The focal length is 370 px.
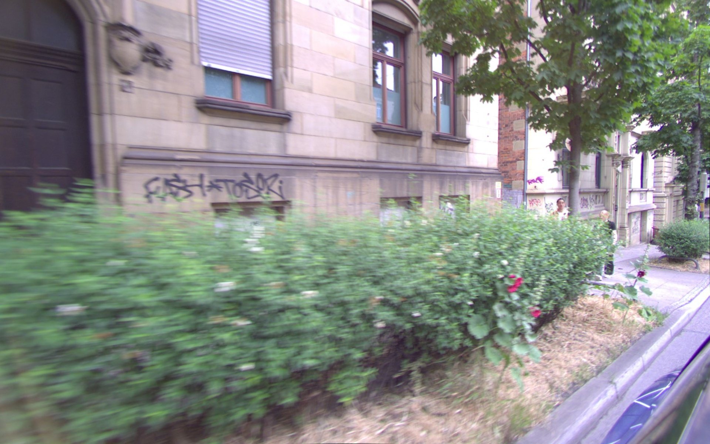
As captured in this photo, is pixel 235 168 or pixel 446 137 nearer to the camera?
pixel 235 168

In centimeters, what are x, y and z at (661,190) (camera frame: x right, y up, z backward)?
(1933, 164, -2278)

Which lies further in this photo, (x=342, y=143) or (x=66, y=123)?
(x=342, y=143)

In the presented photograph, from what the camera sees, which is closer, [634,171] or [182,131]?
[182,131]

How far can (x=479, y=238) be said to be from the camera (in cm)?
272

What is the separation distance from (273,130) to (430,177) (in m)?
3.45

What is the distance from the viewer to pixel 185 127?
4.36 meters

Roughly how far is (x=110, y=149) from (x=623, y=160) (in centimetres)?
1857

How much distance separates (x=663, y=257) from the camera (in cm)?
1130

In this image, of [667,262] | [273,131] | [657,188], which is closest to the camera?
[273,131]

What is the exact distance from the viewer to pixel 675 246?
33.7 feet

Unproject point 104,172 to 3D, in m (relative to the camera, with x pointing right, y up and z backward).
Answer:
(-2.64, 0.47, -3.95)

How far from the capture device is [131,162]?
3.96 m

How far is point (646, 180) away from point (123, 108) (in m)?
24.5

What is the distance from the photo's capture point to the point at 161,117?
4199mm

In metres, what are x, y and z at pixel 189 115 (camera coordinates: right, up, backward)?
(-1.93, 1.18, -4.42)

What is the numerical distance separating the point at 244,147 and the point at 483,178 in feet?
19.1

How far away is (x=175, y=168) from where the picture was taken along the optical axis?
4.25 m

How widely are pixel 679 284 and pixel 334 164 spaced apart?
8.08 metres

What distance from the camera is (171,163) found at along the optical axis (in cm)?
419

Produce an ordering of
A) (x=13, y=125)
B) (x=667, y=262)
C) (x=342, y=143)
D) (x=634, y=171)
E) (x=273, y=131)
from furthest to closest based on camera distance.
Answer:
1. (x=634, y=171)
2. (x=667, y=262)
3. (x=342, y=143)
4. (x=273, y=131)
5. (x=13, y=125)

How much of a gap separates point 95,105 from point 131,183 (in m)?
0.86

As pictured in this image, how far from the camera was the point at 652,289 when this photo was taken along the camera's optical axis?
7.39 meters
